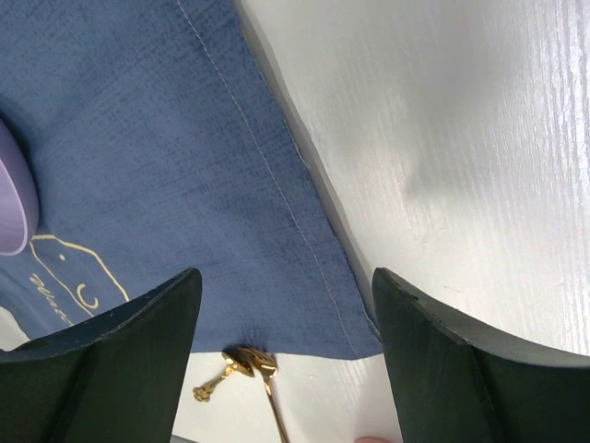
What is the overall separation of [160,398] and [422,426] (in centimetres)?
7.3

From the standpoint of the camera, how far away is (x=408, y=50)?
135mm

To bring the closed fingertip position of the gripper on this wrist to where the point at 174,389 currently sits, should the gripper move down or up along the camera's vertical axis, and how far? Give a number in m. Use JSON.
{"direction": "down", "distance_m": 0.033}

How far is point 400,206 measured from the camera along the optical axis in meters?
0.171

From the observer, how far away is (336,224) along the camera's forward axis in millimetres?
192

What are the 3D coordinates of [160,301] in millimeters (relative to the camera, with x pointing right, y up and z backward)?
(-39, -22, -104)

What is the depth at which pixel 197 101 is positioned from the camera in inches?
7.27

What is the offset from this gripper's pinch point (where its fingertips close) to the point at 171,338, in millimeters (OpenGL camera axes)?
(-35, -15, 37)

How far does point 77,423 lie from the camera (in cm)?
6.4

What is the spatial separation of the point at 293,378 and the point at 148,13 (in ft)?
0.881

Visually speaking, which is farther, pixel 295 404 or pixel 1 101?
pixel 295 404

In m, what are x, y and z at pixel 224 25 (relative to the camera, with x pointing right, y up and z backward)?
(-0.031, 0.087, -0.157)

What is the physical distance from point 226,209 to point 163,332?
0.120 metres

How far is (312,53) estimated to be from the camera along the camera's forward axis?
0.490 feet

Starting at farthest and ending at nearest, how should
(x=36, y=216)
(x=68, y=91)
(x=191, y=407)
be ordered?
1. (x=191, y=407)
2. (x=36, y=216)
3. (x=68, y=91)

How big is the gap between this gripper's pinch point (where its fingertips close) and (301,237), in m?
0.058

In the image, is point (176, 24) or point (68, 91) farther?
point (68, 91)

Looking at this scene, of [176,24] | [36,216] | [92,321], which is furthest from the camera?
[36,216]

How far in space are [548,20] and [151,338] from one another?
0.155 metres

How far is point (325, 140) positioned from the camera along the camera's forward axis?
0.169 m

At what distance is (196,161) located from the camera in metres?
0.207

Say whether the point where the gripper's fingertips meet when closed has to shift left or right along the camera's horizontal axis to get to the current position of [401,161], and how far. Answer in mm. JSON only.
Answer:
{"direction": "right", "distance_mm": 51}

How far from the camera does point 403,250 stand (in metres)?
0.185

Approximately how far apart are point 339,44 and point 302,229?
0.095 metres

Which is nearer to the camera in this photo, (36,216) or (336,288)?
(336,288)

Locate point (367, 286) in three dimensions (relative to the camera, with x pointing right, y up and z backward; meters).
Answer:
(0.041, -0.035, -0.207)

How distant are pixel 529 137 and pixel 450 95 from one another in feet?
0.109
